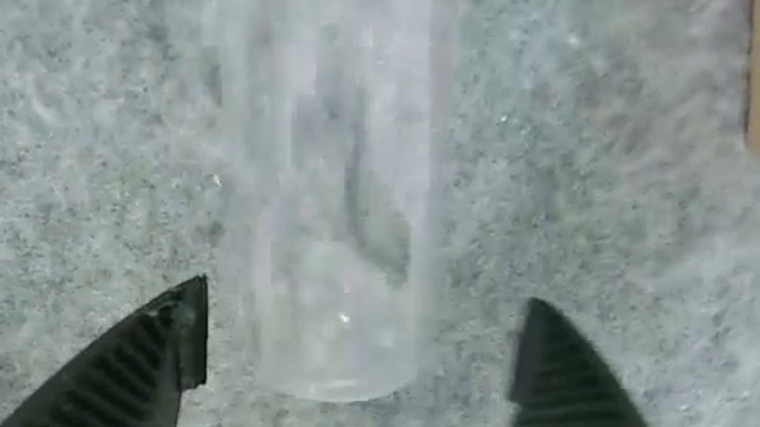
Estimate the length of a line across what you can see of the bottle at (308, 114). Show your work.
Real size ≈ 5.2 cm
Opposite edges: (225, 114), (445, 114)
Apparent size = 445 - 225 = 220 px
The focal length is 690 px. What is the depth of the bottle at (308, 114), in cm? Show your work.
Depth = focal length · real size / apparent size = 690 · 5.2 / 220 = 16.3 cm
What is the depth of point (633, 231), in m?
0.18
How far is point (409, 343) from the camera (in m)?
0.19
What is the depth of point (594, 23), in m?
0.16
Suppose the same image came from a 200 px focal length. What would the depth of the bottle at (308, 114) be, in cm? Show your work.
Depth = focal length · real size / apparent size = 200 · 5.2 / 220 = 4.7 cm
